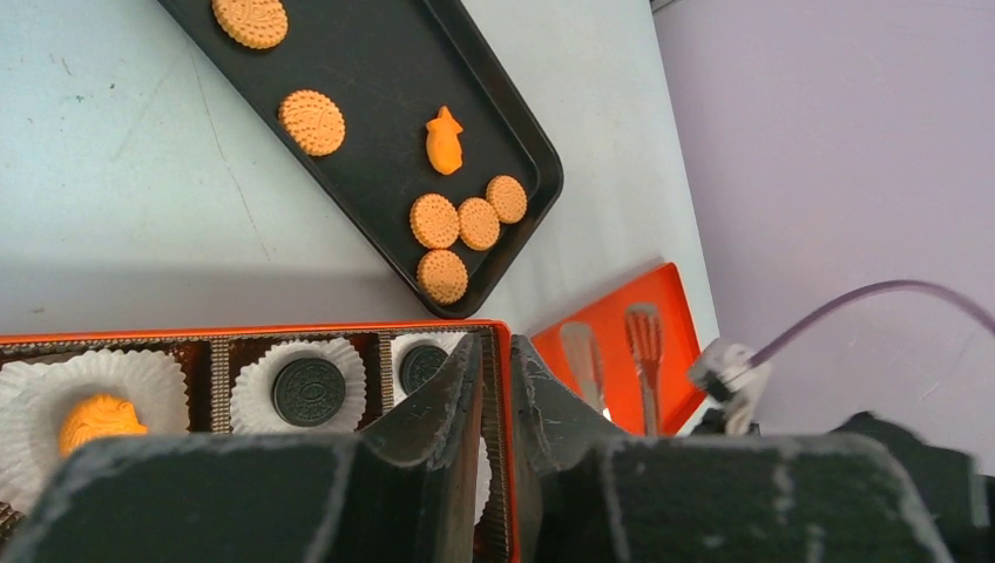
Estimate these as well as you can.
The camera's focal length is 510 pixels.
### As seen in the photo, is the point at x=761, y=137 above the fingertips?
Yep.

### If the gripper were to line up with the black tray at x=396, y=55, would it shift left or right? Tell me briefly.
The black tray at x=396, y=55 lies to the gripper's left.

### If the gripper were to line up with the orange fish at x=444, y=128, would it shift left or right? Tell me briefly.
The orange fish at x=444, y=128 lies to the gripper's left.

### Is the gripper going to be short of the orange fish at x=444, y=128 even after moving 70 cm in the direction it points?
nope

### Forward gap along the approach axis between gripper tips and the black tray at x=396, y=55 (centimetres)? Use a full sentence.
The forward offset of the black tray at x=396, y=55 from the gripper's fingertips along the gripper's pointing direction is 35.2 cm.

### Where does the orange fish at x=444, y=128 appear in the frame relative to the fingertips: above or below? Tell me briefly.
The orange fish at x=444, y=128 appears above the fingertips in the frame.

